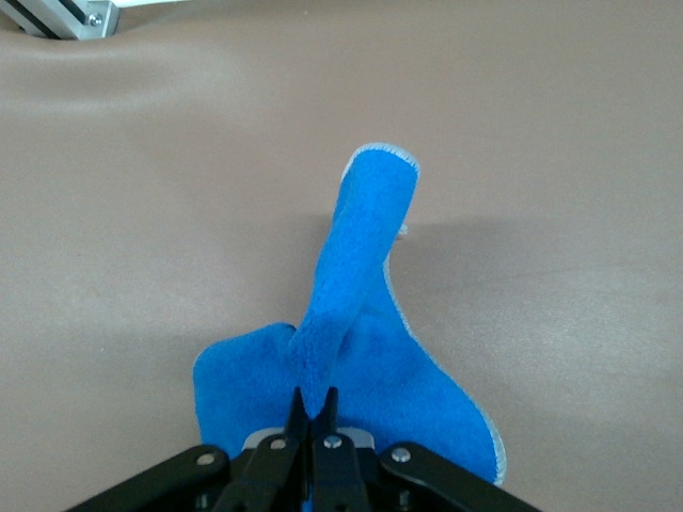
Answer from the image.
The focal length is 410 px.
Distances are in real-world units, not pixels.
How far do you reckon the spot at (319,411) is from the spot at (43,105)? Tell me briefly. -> About 35.5 centimetres apart.
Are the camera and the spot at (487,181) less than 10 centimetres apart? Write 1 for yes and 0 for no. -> 0
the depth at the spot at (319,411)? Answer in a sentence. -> I'd estimate 13.7 centimetres.
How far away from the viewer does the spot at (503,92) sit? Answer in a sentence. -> Its depth is about 28.1 centimetres.
